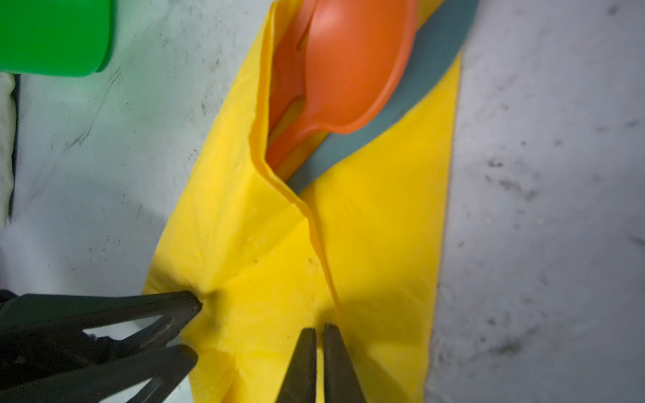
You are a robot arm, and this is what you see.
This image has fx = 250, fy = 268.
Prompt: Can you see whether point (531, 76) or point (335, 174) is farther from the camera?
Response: point (335, 174)

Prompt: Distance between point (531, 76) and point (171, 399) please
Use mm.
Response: 238

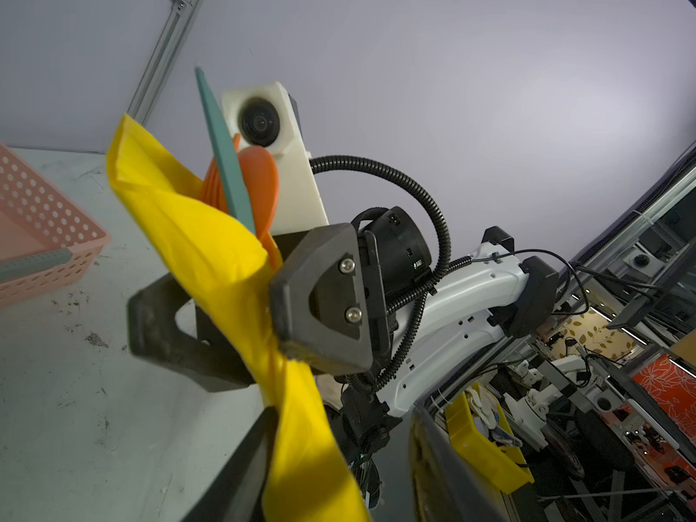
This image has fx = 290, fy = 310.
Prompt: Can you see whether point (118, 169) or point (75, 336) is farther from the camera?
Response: point (75, 336)

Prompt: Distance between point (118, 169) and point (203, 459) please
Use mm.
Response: 399

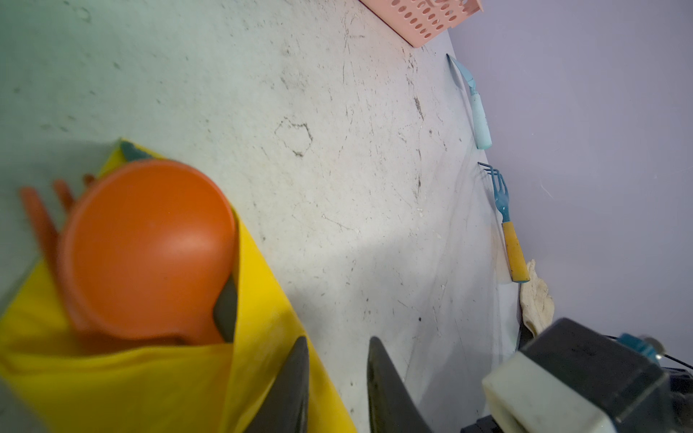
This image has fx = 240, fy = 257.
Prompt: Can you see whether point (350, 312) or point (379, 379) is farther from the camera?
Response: point (350, 312)

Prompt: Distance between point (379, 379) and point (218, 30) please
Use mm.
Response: 147

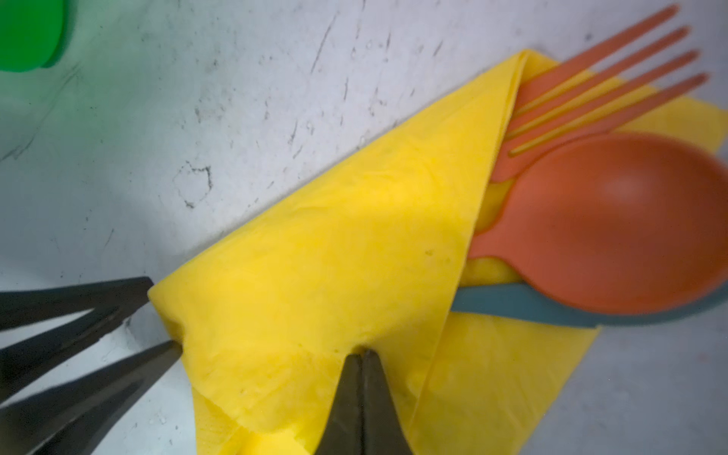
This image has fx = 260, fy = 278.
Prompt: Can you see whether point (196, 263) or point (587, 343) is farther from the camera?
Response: point (196, 263)

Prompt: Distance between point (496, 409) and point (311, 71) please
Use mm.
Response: 128

